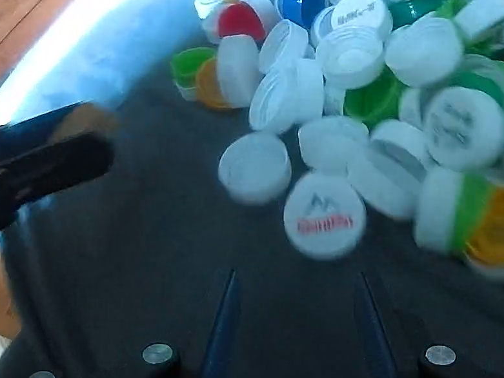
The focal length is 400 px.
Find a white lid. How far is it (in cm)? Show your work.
Location: (323, 218)
Opposite edges: (303, 253), (345, 180)
Apparent size = √((345 - 303)² + (253 - 180)²) = 84 px
Real size ≈ 3.2 cm
Depth = focal length · real size / apparent size = 400 · 3.2 / 84 = 15.2 cm
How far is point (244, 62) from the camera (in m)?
0.195
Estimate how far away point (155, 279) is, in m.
0.169
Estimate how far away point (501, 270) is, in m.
0.113
